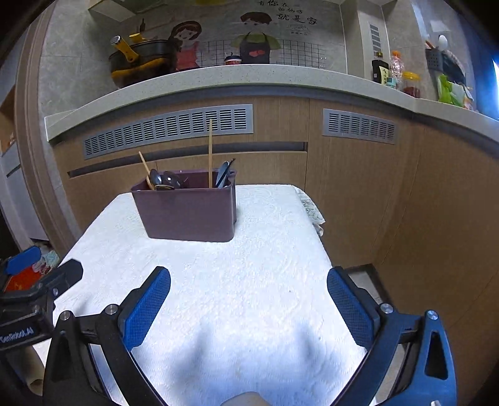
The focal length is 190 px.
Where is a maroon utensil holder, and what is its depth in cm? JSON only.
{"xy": [196, 212], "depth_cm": 30.4}
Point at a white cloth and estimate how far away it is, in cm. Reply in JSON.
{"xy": [248, 316], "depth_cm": 21.1}
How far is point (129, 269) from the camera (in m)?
0.272
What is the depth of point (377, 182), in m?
0.552
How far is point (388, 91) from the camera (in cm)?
37.0
